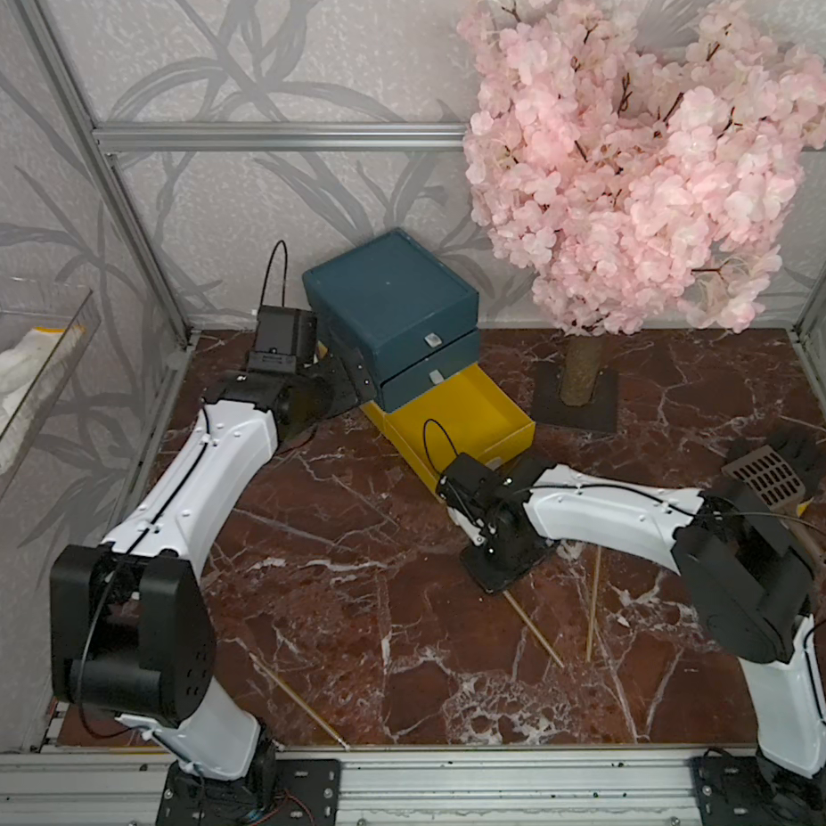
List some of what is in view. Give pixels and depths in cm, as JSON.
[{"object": "teal drawer cabinet", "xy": [416, 315], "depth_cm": 93.5}, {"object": "beige slotted scoop", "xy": [767, 482], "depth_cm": 98.0}, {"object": "aluminium front rail", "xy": [11, 797], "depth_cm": 76.3}, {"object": "pink blossom artificial tree", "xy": [637, 194], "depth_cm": 63.6}]
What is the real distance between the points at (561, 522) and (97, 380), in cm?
78.1
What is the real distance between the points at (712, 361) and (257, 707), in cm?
91.2
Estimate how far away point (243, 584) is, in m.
0.92
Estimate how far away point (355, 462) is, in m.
1.05
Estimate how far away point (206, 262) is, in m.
1.16
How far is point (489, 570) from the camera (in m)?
0.82
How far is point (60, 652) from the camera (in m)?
0.45
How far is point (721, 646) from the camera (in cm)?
55.1
